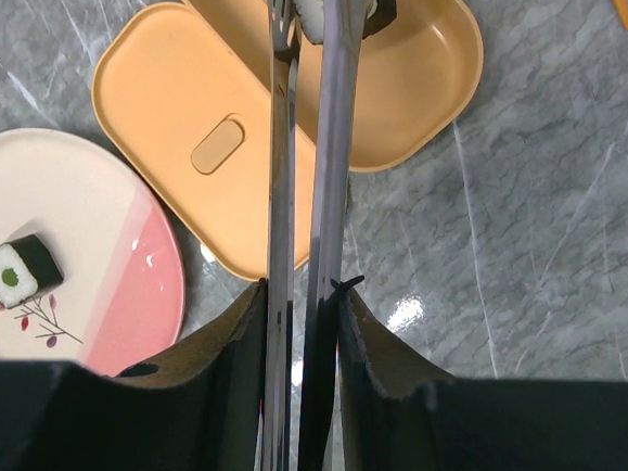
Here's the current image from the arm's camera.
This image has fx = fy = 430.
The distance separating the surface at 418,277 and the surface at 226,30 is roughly 188 millimeters.
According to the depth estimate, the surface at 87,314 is 321 millimeters from the camera.
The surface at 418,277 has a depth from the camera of 275 millimeters.
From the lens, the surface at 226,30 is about 240 millimeters away.
